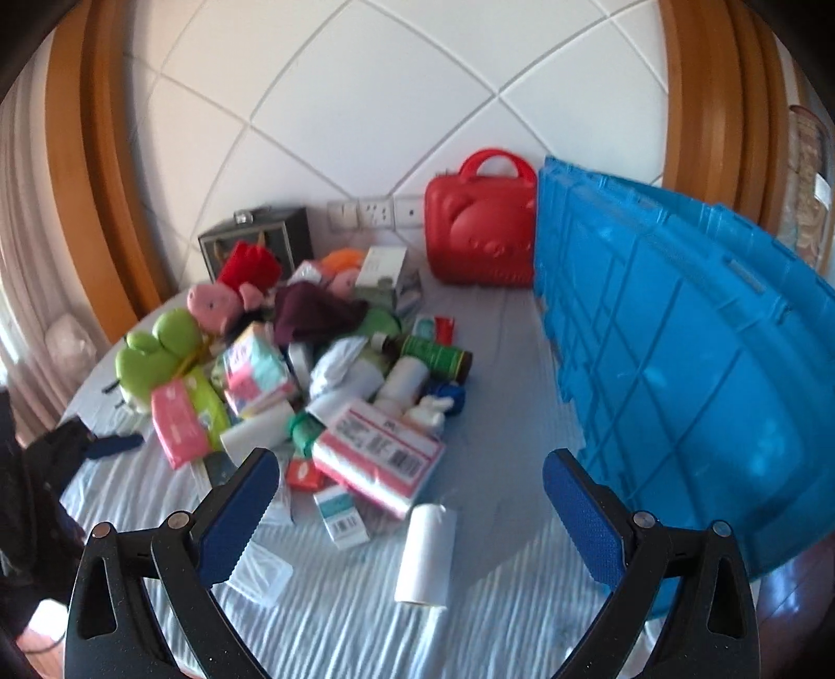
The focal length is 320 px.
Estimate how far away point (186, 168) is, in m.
0.635
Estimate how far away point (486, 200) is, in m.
0.554
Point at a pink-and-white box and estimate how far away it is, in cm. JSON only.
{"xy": [372, 453], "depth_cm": 31.7}
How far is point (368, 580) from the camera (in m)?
0.264
